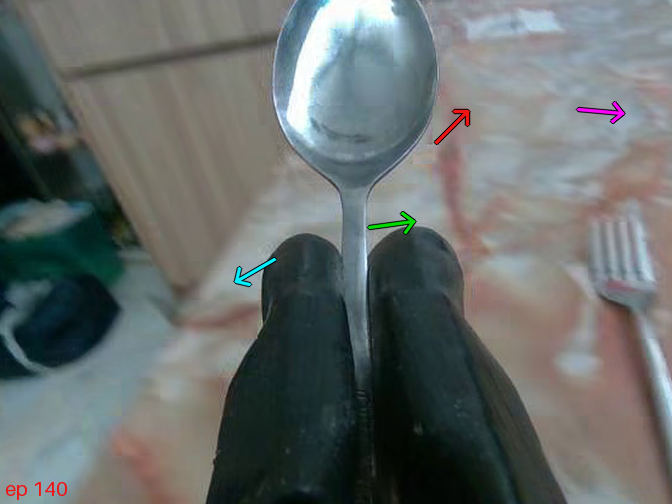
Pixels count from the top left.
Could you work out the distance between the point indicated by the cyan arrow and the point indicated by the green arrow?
Around 0.113 meters, point to point.
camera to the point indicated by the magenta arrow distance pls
Approximately 0.374 meters.
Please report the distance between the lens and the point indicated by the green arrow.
Its depth is about 0.304 meters.
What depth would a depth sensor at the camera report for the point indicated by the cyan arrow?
It's about 0.288 meters away.
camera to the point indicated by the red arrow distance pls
Around 0.427 meters.
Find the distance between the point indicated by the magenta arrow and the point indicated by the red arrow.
Around 0.117 meters, point to point.
